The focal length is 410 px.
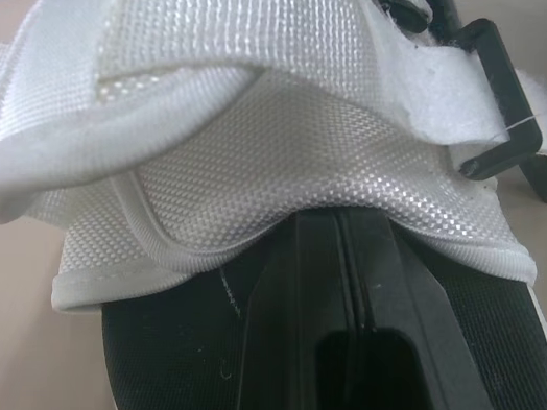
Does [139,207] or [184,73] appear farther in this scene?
[139,207]

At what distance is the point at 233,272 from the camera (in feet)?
0.269

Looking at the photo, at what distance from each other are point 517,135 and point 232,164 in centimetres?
6.5

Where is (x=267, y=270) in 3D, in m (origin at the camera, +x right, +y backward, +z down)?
(-0.001, -0.067, 0.011)

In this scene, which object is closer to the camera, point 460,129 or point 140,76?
point 140,76

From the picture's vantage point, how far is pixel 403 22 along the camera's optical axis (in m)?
0.092

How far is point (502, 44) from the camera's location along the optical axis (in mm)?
92

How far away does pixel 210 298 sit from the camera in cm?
8.4

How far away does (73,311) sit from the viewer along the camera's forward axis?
0.100 meters

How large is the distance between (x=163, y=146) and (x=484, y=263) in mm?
66

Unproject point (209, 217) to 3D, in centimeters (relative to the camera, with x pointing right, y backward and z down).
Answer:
(-1.2, -7.9, 0.2)

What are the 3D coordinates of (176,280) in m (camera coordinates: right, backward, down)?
(-0.020, -0.087, 0.015)

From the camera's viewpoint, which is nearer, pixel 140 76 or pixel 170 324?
pixel 140 76

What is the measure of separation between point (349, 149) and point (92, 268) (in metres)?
0.063

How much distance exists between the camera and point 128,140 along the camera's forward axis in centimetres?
6.2

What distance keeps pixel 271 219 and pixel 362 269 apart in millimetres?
21

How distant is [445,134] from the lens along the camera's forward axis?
0.086 m

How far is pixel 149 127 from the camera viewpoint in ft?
0.203

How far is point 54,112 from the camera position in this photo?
0.064 meters

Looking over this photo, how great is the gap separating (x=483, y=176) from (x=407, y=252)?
4.0 centimetres
